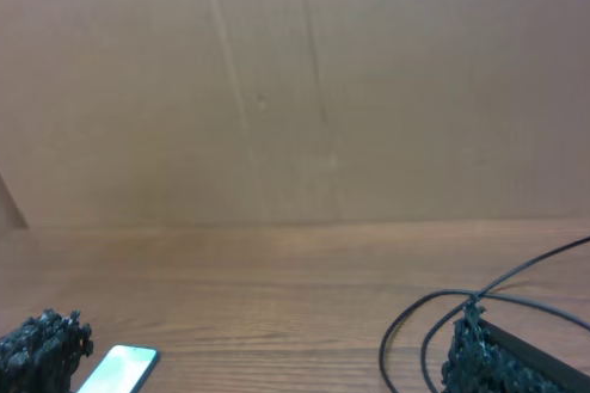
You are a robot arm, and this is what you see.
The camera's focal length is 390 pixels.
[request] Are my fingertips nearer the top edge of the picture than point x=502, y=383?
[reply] Yes.
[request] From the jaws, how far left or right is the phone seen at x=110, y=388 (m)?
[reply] Left: 0.185 meters.
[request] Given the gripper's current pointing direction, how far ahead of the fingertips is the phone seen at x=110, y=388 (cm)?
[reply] 23.9 centimeters.
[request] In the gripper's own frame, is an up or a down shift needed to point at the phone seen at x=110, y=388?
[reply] Down.
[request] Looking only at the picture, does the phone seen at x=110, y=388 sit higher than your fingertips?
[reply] No.
